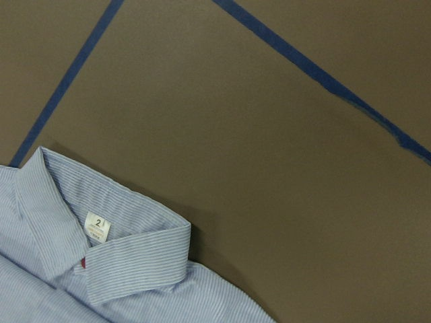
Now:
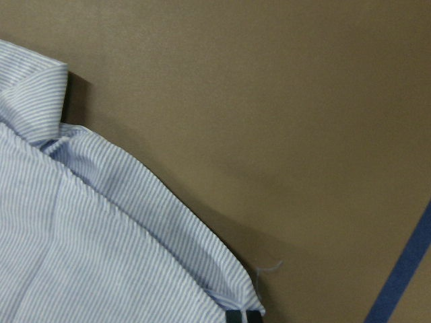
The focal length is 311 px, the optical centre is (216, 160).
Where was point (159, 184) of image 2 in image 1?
out of view
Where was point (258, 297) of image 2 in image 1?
out of view
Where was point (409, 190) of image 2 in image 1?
out of view
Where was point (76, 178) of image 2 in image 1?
out of view
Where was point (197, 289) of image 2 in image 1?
out of view
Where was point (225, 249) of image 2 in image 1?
out of view
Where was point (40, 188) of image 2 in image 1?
out of view
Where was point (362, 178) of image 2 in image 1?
out of view
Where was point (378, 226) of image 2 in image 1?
out of view
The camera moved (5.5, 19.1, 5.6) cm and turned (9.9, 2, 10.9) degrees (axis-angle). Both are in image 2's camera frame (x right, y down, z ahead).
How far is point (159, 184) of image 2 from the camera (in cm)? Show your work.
Match in image 1: out of view, so can't triangulate
Depth ≈ 18.3 cm
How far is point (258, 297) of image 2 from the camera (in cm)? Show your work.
Match in image 1: out of view, so can't triangulate
Depth ≈ 17.3 cm
